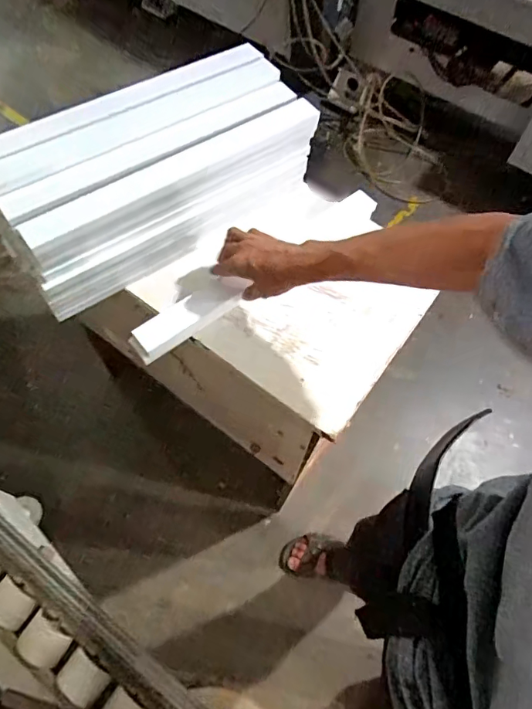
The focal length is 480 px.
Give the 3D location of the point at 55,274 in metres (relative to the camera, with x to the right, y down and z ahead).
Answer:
(-0.267, -0.103, 0.614)

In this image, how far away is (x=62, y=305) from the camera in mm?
650

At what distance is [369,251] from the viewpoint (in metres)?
0.506

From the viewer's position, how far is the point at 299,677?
1129 millimetres

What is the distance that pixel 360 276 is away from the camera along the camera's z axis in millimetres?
525

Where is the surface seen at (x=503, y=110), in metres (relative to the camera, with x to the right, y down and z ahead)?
(0.832, -0.855, 1.593)

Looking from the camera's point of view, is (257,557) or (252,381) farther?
(257,557)

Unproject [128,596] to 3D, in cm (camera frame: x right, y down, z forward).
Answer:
(-32.4, 56.9, 118.7)

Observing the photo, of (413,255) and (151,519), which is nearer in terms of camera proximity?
(413,255)

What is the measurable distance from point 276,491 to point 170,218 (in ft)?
2.891

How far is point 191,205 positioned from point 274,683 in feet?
3.464

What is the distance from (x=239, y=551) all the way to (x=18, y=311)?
0.964m

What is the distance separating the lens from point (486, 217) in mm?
429

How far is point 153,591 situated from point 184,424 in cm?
40.0

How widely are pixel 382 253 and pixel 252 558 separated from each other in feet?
3.264

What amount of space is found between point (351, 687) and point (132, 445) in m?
0.770

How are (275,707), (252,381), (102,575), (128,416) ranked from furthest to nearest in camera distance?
1. (128,416)
2. (102,575)
3. (275,707)
4. (252,381)

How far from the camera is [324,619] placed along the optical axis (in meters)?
1.194

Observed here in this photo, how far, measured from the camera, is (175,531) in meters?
1.285

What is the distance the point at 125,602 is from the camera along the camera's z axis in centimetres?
118.1

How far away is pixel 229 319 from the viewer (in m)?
0.687

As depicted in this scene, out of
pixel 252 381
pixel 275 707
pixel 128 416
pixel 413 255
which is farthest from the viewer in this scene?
pixel 128 416
